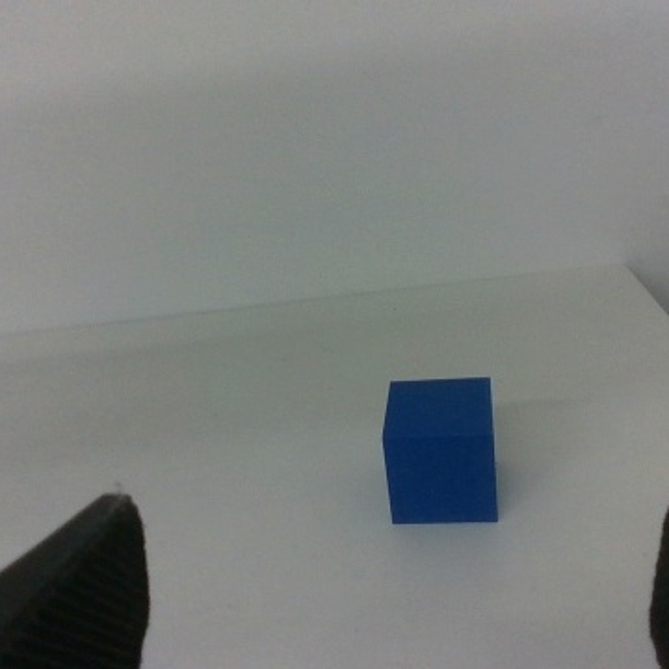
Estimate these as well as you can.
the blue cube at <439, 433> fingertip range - 0.251 meters
